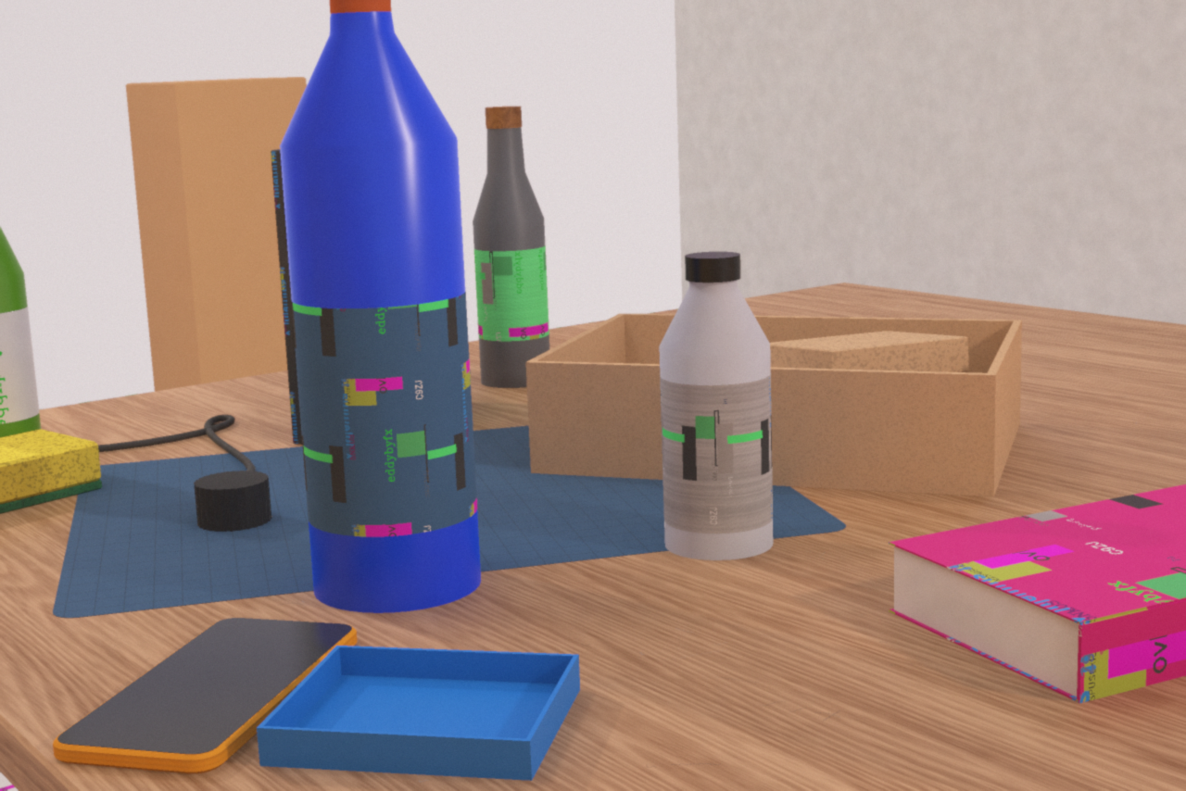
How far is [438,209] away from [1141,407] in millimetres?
642

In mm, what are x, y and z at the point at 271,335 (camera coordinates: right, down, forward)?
(-732, -136, 3700)

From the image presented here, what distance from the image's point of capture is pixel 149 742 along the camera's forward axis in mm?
653

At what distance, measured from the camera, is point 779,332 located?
120.8 centimetres

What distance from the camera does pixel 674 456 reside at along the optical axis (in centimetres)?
88.4

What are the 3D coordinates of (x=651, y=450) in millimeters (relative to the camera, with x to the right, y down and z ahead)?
(38, 36, 1051)

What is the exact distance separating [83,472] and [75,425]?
22.4 cm

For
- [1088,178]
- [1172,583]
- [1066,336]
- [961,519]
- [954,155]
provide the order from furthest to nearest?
[954,155] → [1088,178] → [1066,336] → [961,519] → [1172,583]

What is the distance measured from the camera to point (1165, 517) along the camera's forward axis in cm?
81.1

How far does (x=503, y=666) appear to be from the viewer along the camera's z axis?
0.71 metres

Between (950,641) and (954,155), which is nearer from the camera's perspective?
(950,641)

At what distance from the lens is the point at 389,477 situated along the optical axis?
0.81 meters

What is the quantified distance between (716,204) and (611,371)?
5.37 m

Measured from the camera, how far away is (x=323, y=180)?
2.552ft

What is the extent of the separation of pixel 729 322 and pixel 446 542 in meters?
0.19

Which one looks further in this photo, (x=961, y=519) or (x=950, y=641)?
(x=961, y=519)

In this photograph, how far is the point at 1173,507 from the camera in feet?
2.71
